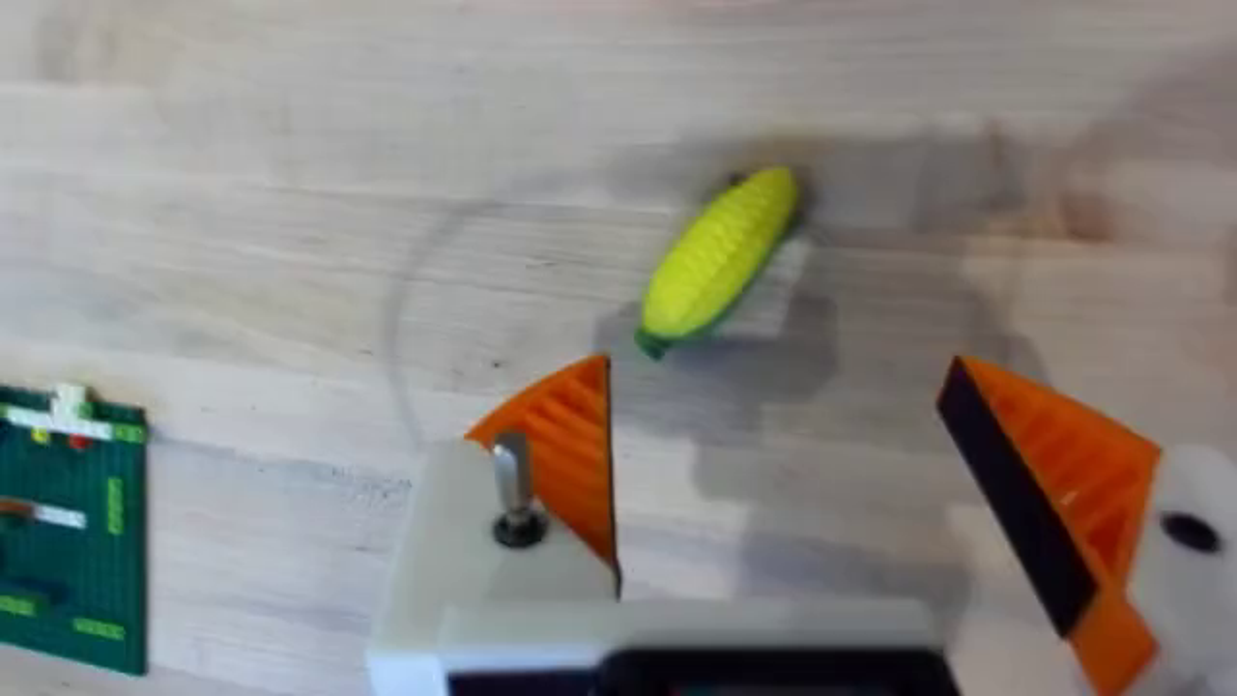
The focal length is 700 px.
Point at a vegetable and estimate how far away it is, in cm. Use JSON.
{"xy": [719, 256], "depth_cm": 27.6}
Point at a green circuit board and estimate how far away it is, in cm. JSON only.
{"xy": [68, 522], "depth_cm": 39.5}
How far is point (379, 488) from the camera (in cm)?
35.7
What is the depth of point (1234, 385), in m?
0.27
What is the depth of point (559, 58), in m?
0.31
